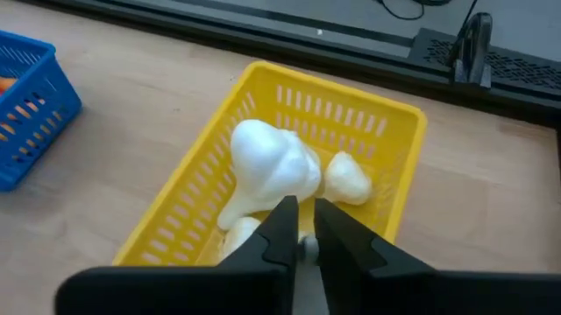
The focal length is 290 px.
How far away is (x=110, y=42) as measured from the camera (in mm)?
291

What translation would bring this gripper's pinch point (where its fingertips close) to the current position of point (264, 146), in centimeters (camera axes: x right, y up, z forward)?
(-2.0, 2.5, 4.6)

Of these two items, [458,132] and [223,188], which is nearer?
[223,188]

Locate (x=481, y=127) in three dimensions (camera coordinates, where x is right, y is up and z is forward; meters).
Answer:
(0.155, 0.024, 0.219)

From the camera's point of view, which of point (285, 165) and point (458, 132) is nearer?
point (285, 165)

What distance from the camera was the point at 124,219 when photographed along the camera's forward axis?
20.0 centimetres

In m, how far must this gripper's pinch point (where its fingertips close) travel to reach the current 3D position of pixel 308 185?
0.057

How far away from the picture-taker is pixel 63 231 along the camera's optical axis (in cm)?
19.8

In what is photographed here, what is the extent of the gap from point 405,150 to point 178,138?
0.168 metres

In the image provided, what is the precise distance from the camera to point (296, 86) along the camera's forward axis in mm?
180

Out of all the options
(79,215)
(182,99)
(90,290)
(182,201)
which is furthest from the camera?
(182,99)

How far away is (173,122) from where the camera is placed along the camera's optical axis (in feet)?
0.783

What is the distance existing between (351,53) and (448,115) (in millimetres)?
92

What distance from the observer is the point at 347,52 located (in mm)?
242

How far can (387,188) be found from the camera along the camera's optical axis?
166 mm

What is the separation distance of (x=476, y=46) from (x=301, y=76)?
0.474 ft

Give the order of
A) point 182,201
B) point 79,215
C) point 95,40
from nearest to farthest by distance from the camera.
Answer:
point 182,201 < point 79,215 < point 95,40

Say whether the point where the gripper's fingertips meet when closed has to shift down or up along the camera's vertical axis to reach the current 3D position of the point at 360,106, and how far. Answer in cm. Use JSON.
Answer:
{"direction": "up", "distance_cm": 5.0}

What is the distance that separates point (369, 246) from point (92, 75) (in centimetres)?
30.2

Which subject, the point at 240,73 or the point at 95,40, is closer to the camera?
the point at 240,73

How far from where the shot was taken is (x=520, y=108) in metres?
0.215

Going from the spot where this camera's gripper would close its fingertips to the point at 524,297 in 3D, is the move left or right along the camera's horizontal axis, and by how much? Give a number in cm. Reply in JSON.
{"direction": "right", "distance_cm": 2.1}

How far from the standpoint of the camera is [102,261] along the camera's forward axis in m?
0.187

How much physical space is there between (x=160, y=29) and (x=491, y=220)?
32.9cm

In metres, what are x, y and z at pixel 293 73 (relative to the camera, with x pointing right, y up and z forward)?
(0.007, 0.053, 0.178)

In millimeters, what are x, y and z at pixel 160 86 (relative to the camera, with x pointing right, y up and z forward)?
(-110, 66, 259)

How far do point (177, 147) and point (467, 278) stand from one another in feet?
0.720
